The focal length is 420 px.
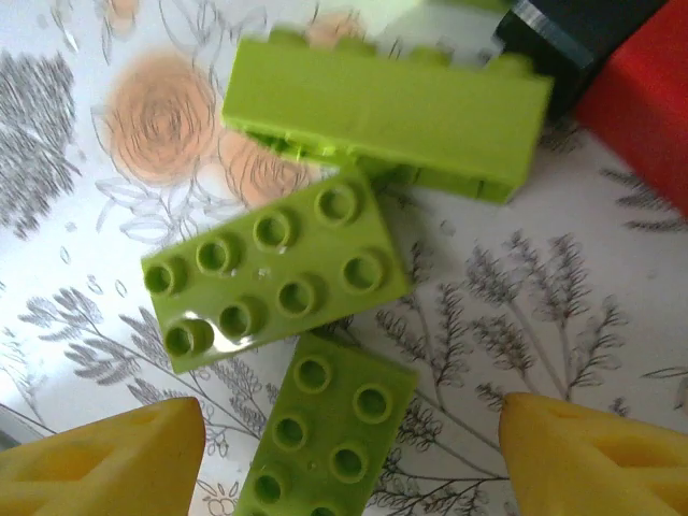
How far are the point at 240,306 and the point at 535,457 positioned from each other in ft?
0.223

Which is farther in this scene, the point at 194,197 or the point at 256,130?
the point at 194,197

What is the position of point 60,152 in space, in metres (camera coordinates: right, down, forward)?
(-0.096, -0.035, 0.140)

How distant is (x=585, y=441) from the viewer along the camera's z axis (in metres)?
0.068

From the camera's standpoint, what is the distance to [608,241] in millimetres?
99

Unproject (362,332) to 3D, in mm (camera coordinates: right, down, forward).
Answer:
(4, 20, 113)

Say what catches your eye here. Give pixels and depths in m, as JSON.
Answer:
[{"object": "eight-stud lime brick", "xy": [274, 274], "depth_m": 0.099}, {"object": "small lime brick", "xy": [329, 429], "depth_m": 0.103}, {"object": "long lime brick", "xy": [387, 113], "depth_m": 0.080}]

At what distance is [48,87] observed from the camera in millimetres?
141

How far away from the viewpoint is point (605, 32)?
7.1 centimetres

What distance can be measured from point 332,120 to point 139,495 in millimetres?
74

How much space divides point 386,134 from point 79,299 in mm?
117

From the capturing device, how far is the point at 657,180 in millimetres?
91

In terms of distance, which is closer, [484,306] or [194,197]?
[484,306]

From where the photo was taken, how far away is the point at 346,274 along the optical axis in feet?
0.303

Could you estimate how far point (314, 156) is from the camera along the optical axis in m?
0.114

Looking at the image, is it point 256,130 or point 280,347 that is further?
point 280,347

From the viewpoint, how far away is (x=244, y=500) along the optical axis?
0.109 m

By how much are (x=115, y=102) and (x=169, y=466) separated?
113 mm
